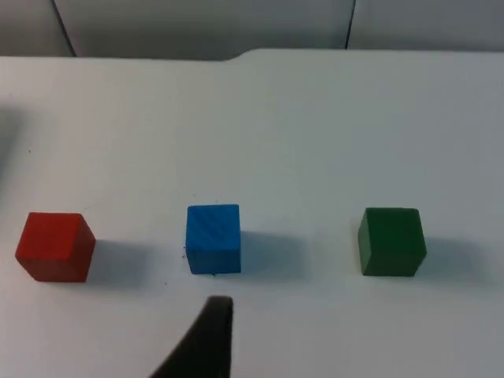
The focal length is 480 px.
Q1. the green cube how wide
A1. About 6.6 cm.

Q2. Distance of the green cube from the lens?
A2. About 43.6 cm.

